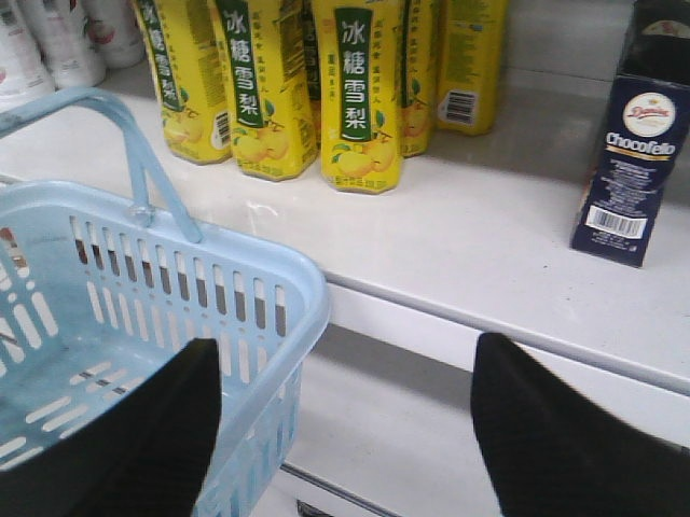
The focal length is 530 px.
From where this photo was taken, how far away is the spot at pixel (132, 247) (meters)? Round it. 0.40 meters.
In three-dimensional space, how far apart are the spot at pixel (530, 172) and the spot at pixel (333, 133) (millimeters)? 169 millimeters.
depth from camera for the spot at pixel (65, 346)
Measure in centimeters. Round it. 46 centimeters.
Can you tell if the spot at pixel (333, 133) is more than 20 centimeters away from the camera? Yes.
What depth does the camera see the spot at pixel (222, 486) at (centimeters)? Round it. 26 centimeters.
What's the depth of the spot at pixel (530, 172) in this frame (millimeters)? 432 millimeters.
